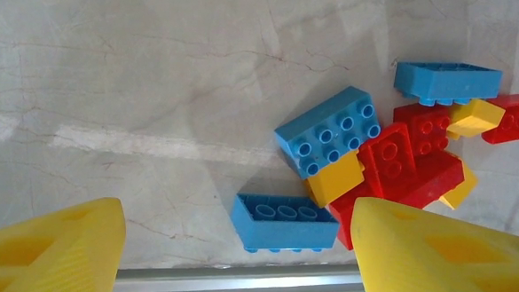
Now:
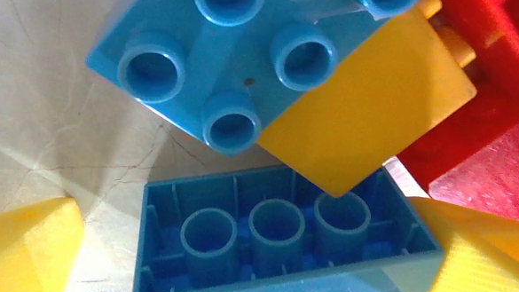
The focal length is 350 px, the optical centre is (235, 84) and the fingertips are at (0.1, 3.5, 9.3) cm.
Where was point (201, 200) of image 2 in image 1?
[259, 201]
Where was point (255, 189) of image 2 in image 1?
[276, 202]
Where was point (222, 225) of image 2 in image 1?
[269, 210]
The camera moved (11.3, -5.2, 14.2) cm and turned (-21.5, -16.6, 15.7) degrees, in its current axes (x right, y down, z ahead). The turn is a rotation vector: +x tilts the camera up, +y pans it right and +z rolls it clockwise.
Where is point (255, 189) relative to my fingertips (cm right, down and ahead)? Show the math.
Same point in image 1: (276, 202)
Lens distortion: small
Without the rotation = (276, 202) rotated by (21.5, 16.6, -15.7) degrees = (395, 41)
Shift in y = 41 - 189 = -148 px
Pixels from centre = 41 - 84 = -43 px
Depth = (focal length × move down - pixels from centre × move ahead) / shift = (350 × (-5.2) - (-43) × 14.2) / (-148) = (-1820 - (-610.6)) / (-148) = -1209.4 / (-148) = 8.2 cm
Right of the camera = (x - centre x) × depth / focal length = (255 - 235) × 8.2 / 350 = 0.5 cm
Down from the camera = (y - centre y) × depth / focal length = (189 - 84) × 8.2 / 350 = 2.5 cm
From the fingertips = (right, down, depth) - fingertips = (0.5, 2.5, 8.2) - (0.1, 3.5, 9.3) = (0.4, -1.0, -1.1) cm
Between the fingers? maybe
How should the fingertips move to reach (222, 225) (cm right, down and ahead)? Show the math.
Same point in image 1: (269, 210)
Lens distortion: small
Without the rotation = (269, 210) rotated by (21.5, 16.6, -15.7) degrees = (389, 50)
Shift in y = 50 - 225 = -175 px
Pixels from centre = 50 - 84 = -34 px
Depth = (focal length × move down - pixels from centre × move ahead) / shift = (350 × (-5.2) - (-34) × 14.2) / (-175) = (-1820 - (-482.8)) / (-175) = -1337.2 / (-175) = 7.6 cm
Right of the camera = (x - centre x) × depth / focal length = (222 - 235) × 7.6 / 350 = -0.3 cm
Down from the camera = (y - centre y) × depth / focal length = (225 - 84) × 7.6 / 350 = 3.1 cm
From the fingertips = (right, down, depth) - fingertips = (-0.3, 3.1, 7.6) - (0.1, 3.5, 9.3) = (-0.4, -0.4, -1.7) cm
Between the fingers? maybe
